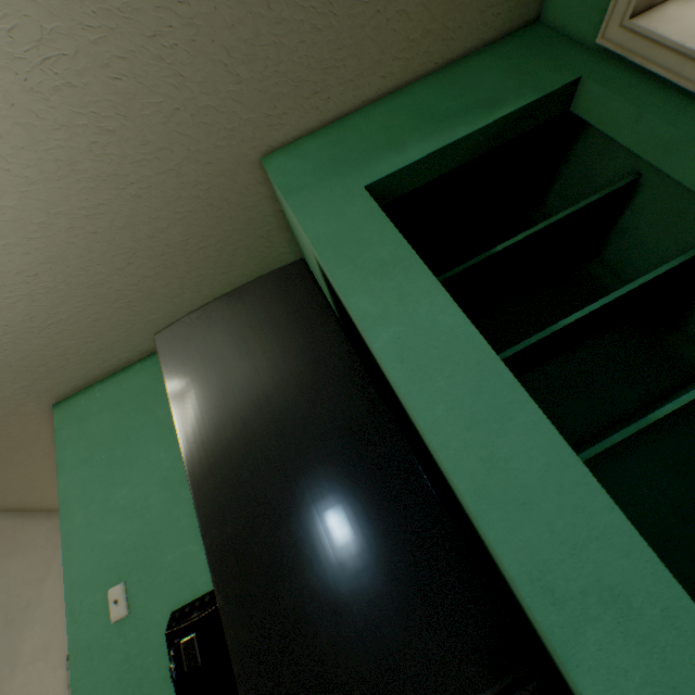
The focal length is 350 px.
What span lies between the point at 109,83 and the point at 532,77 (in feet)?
4.75

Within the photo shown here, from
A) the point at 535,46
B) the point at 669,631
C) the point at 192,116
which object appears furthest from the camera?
the point at 535,46

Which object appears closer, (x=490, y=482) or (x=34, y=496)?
(x=490, y=482)

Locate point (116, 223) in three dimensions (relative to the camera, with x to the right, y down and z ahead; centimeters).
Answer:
(-89, -48, 134)

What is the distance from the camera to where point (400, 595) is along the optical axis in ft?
2.52

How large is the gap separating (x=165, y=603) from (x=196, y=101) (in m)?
1.93

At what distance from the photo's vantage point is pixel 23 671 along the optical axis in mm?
2311

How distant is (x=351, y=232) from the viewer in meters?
1.15

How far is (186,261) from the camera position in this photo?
1.62m

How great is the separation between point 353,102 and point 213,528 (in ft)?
5.14

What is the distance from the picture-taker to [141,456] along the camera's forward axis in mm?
1752

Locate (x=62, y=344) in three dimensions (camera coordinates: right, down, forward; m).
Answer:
(-1.38, -0.01, 1.68)

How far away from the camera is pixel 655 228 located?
142 centimetres

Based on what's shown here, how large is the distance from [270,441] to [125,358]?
4.72ft

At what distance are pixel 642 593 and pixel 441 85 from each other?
1.69 metres

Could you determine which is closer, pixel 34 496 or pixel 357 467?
pixel 357 467

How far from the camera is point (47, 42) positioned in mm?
908

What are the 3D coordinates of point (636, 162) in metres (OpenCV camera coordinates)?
(1.14, -0.73, 1.37)

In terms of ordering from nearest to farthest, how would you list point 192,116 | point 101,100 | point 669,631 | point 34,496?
1. point 669,631
2. point 101,100
3. point 192,116
4. point 34,496

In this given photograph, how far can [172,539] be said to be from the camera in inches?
61.4

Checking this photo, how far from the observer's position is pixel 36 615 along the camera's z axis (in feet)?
8.33

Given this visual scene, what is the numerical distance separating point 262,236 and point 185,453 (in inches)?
43.1

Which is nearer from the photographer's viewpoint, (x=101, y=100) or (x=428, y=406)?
(x=428, y=406)
